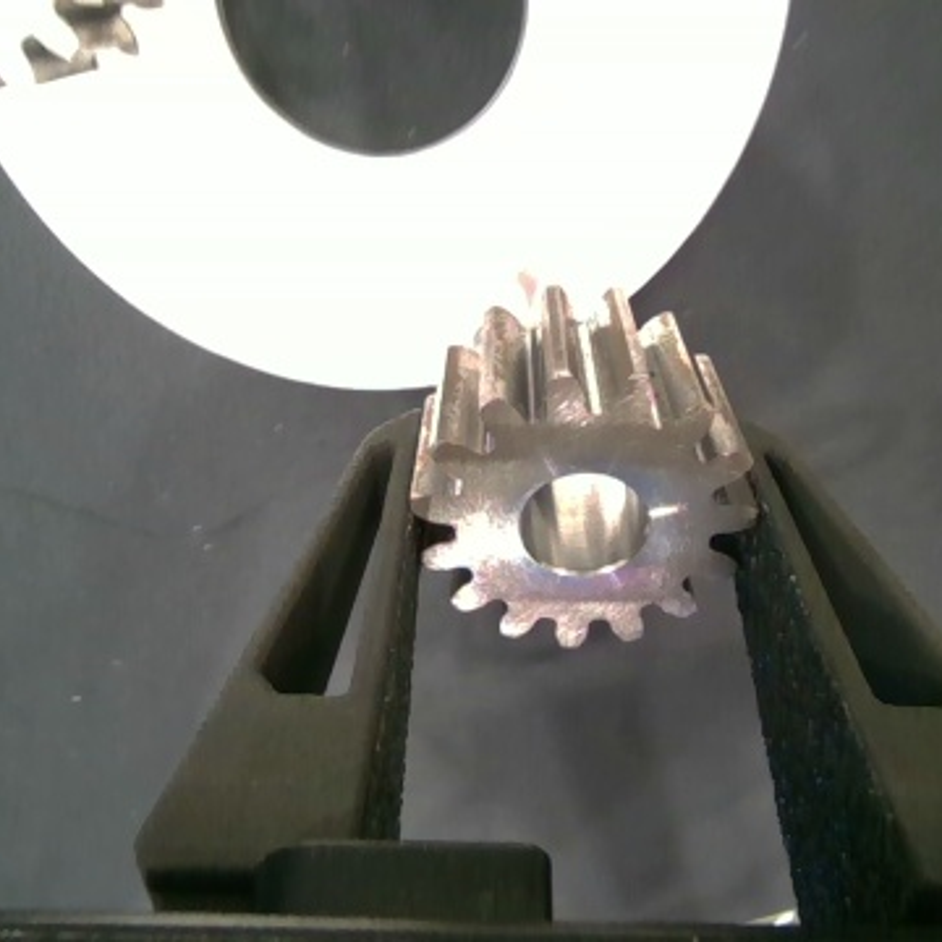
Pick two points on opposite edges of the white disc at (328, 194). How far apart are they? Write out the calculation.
Real size ≈ 12.4 cm
Edge pixels: (24, 194), (715, 194)
Apparent size = 715 − 24 = 691 px
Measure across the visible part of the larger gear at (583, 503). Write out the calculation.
Real size ≈ 4.8 cm
Edge pixels: (567, 645), (608, 294)
Apparent size = √((608 − 567)² + (645 − 294)²) = 353 px
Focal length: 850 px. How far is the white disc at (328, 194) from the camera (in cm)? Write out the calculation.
Depth = focal length × real size / apparent size = 850 × 12.4 / 691 = 15.3 cm
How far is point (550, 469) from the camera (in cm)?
9.9
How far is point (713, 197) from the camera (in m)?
0.158
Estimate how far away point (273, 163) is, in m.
0.149
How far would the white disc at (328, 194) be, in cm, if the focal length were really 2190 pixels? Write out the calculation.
Depth = focal length × real size / apparent size = 2190 × 12.4 / 691 = 39.3 cm
